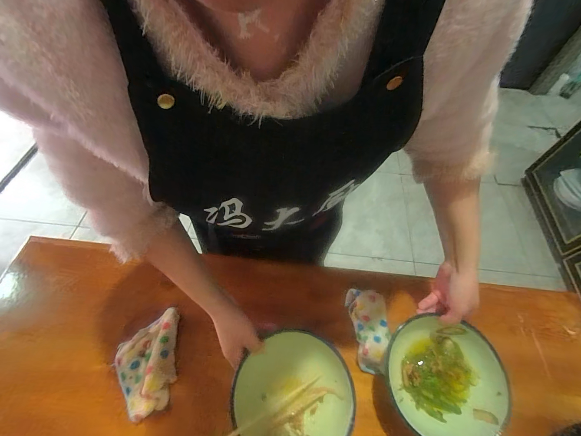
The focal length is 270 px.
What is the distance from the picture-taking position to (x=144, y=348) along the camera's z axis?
0.47 meters

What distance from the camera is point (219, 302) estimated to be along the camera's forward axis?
0.39 meters

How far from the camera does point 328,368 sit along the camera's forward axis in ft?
1.46

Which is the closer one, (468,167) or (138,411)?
(468,167)

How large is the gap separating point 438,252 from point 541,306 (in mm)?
731

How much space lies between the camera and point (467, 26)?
0.18 m

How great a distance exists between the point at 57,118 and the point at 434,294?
0.51 metres

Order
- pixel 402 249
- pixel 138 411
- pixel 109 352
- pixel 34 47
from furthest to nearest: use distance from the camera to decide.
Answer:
1. pixel 402 249
2. pixel 109 352
3. pixel 138 411
4. pixel 34 47

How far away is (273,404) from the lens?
1.379 feet

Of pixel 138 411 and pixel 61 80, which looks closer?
pixel 61 80

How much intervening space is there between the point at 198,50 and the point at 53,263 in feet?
2.19

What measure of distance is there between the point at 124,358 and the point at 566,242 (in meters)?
1.80

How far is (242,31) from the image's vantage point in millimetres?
161

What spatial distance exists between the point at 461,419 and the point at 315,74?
51.4 centimetres

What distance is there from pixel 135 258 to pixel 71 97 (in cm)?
22.5

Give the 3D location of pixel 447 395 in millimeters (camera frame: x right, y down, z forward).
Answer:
(248, 280, 422)

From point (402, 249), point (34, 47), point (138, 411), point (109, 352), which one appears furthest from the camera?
point (402, 249)

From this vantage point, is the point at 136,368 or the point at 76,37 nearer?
the point at 76,37

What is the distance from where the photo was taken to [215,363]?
1.644 ft

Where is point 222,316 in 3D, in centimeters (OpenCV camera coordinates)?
(-10.1, 14.5, 39.5)

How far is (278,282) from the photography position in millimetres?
509

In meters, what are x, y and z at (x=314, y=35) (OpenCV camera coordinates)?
(0.015, -0.111, 0.163)

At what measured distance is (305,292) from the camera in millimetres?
523
